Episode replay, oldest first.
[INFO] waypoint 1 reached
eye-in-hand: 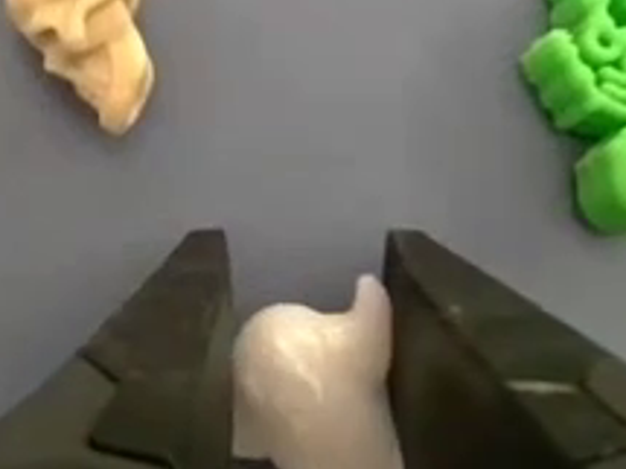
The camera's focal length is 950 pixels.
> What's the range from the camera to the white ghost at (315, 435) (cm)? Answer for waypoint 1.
10.2cm
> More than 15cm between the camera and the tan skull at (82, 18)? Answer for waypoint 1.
nope
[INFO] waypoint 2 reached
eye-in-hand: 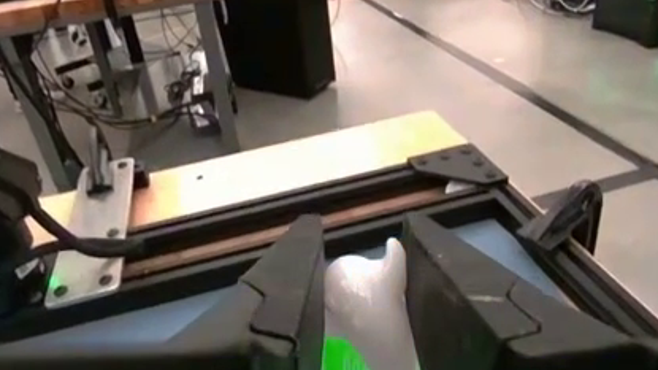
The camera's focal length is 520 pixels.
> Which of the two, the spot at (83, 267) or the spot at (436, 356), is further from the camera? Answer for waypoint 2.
the spot at (83, 267)
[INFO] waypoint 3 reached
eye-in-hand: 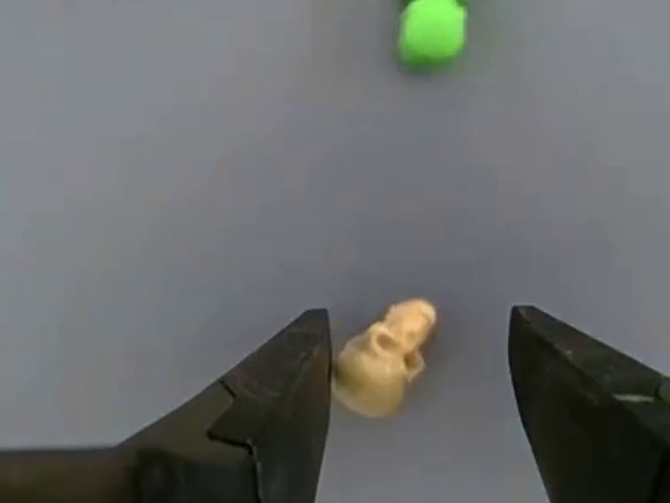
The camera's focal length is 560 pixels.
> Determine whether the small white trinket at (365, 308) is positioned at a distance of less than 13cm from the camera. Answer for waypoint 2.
yep
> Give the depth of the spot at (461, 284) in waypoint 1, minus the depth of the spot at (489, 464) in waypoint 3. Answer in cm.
-2.6cm
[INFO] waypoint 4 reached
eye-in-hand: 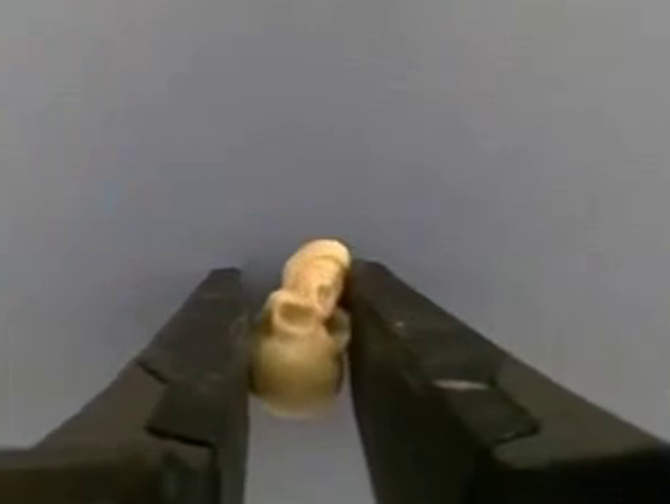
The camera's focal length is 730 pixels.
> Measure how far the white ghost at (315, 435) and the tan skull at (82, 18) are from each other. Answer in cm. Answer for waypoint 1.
5.1cm
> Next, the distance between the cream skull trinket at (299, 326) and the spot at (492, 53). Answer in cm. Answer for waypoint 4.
4.8cm
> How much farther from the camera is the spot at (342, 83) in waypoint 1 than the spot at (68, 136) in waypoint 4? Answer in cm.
2.2cm
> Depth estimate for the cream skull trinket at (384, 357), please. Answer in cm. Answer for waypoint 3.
10.7cm
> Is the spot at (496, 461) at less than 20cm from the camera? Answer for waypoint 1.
yep
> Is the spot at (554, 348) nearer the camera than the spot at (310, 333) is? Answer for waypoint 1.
yep
